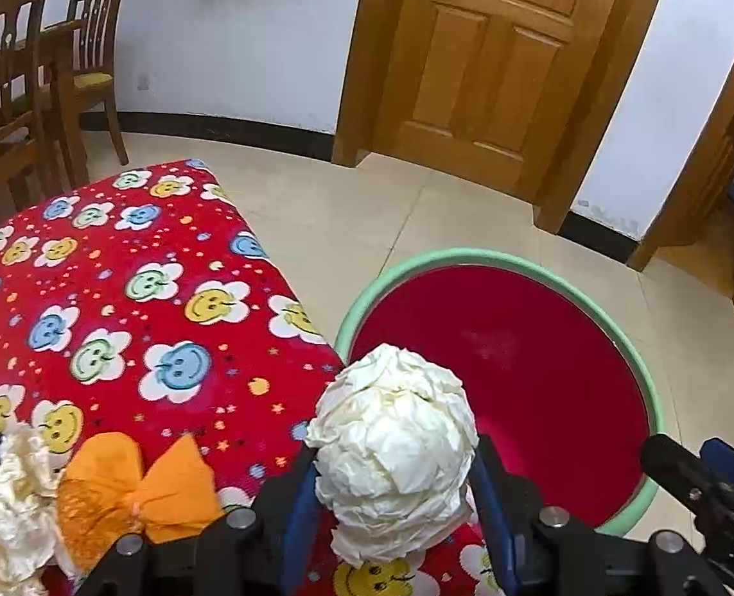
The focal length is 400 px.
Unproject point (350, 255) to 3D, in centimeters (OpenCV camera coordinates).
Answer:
(-4.9, -12.8, 118.4)

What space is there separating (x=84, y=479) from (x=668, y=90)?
1635 mm

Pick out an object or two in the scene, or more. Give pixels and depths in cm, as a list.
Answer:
- door (492, 47): 128.2 cm

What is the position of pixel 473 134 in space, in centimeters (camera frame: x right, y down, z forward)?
(43.7, -71.2, 154.9)

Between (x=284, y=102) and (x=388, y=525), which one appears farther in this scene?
(x=284, y=102)

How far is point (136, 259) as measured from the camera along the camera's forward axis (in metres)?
0.232

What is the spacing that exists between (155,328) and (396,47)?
162.4 centimetres

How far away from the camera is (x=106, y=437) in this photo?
125 millimetres

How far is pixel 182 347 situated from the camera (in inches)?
7.26

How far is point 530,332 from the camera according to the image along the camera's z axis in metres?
0.341

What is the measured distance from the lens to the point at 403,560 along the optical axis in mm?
125

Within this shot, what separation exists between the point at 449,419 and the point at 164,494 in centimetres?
10.6

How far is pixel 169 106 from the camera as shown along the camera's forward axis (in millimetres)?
1652

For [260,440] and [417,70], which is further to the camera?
[417,70]

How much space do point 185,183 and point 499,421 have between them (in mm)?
416

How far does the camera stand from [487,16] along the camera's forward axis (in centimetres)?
120.4

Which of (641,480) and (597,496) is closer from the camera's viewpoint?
(641,480)

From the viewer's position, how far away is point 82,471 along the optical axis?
0.105 metres
